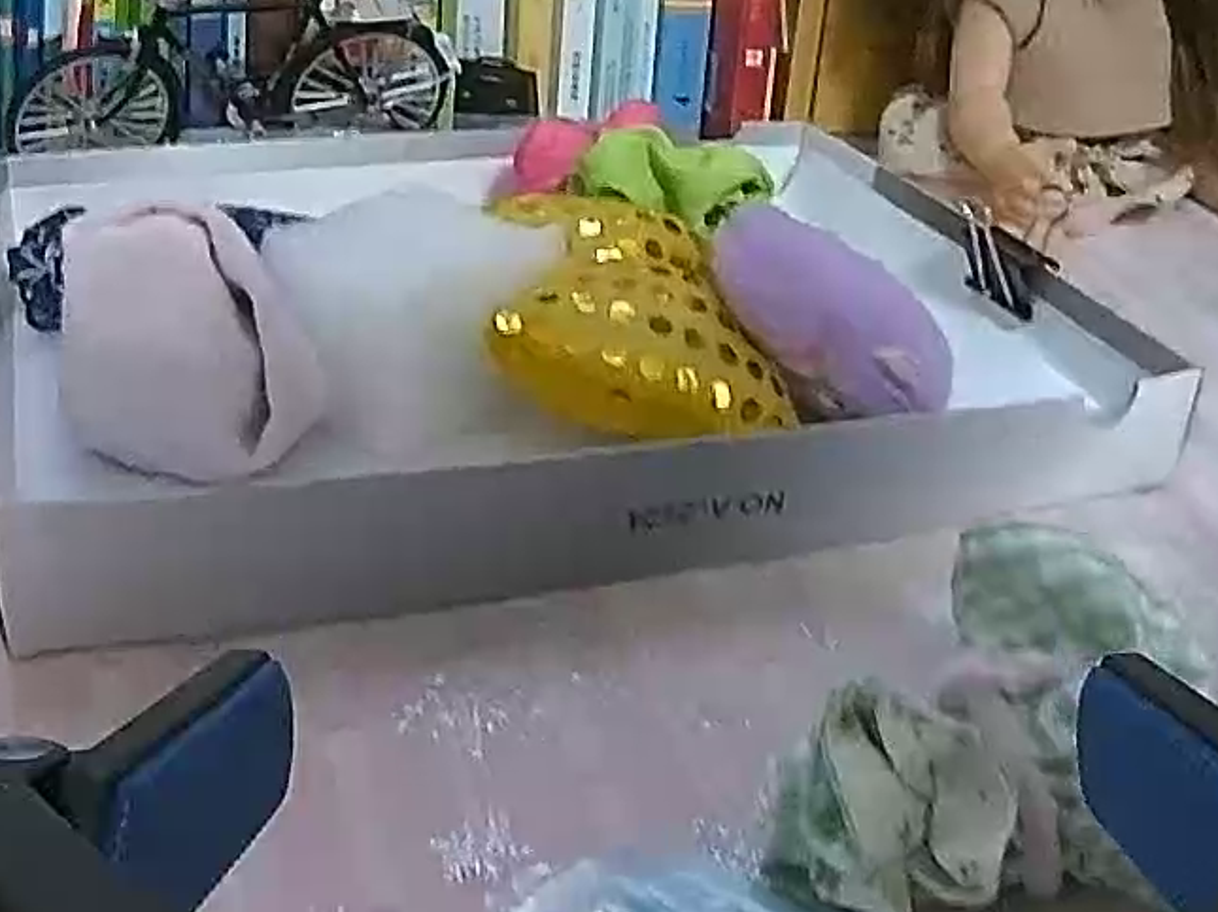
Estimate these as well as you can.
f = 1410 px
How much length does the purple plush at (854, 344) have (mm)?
64 mm
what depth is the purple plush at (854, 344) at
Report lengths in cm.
33.9 cm
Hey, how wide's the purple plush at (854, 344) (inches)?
1.5 in
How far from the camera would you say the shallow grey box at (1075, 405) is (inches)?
13.5 in
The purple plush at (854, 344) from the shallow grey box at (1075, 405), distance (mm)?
58 mm
